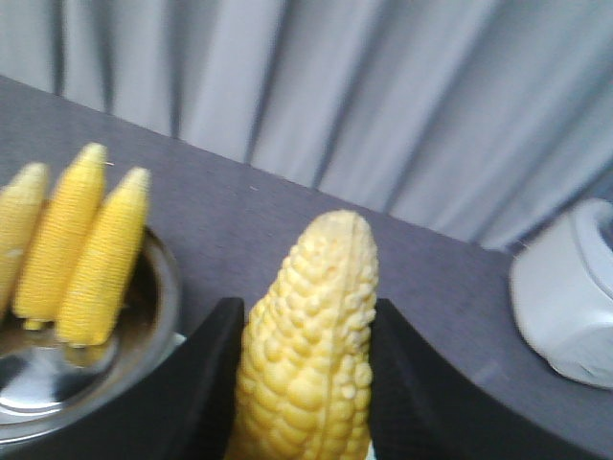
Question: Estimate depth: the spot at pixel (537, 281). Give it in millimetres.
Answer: 660 mm

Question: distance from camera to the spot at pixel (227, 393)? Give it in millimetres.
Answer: 75 mm

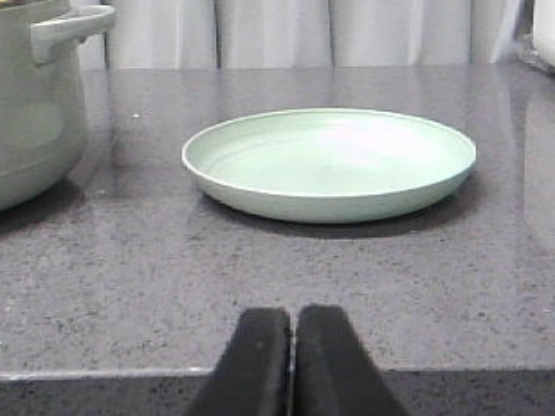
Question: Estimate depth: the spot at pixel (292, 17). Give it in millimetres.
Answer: 974 mm

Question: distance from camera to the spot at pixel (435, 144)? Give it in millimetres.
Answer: 632 mm

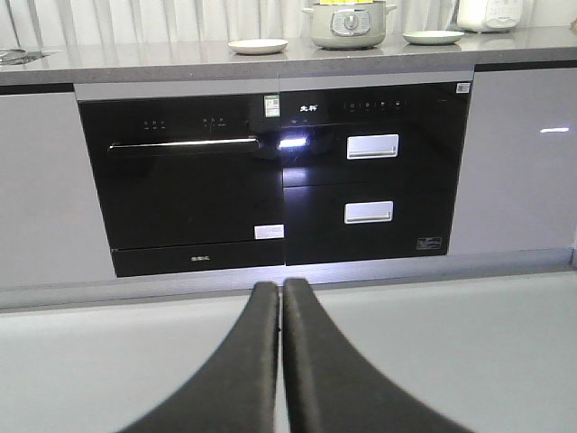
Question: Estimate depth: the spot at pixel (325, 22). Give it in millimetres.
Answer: 1372 mm

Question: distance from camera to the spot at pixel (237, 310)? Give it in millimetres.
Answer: 1514 mm

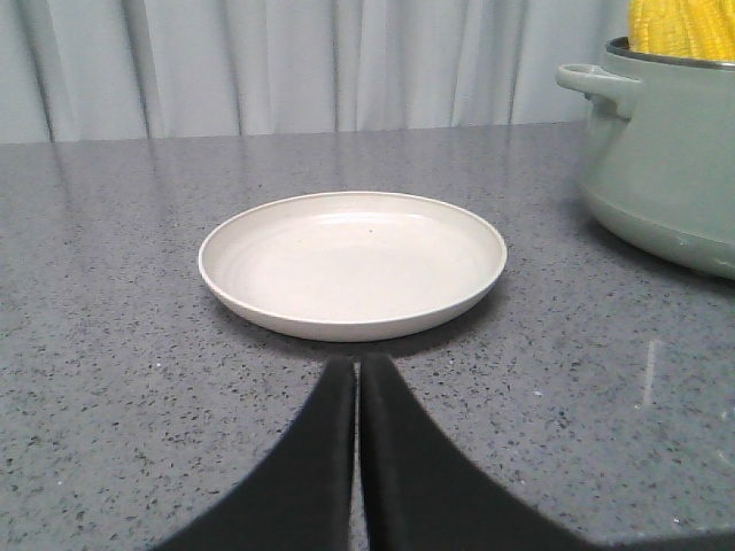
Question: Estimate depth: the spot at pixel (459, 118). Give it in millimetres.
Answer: 781 mm

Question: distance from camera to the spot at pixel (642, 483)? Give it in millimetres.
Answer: 224 mm

